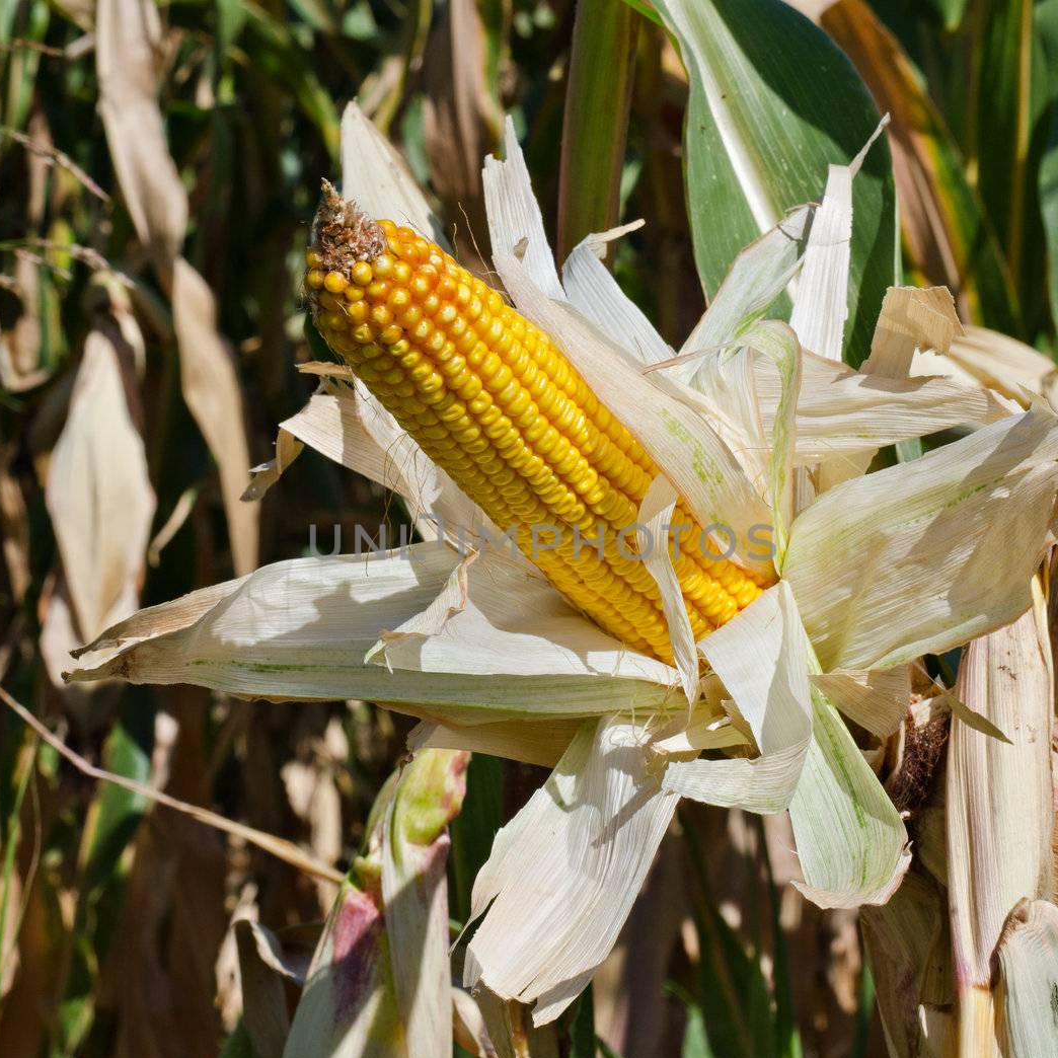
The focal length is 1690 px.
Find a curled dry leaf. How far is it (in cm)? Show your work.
Location: (100, 488)
Edges: (100, 323), (100, 628)
Apparent size = 628 - 323 = 305 px
True size: about 16.3 cm
Distance = focal length * true size / apparent size = 1690 * 16.3 / 305 = 90.3 cm
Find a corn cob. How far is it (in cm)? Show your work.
Location: (507, 421)
Edges: (316, 219), (708, 631)
Apparent size = sqrt((708 - 316)^2 + (631 - 219)^2) = 569 px
True size: about 17.8 cm
Distance = focal length * true size / apparent size = 1690 * 17.8 / 569 = 52.9 cm
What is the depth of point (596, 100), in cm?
67.0
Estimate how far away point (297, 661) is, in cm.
57.0
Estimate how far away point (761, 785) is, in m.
0.527
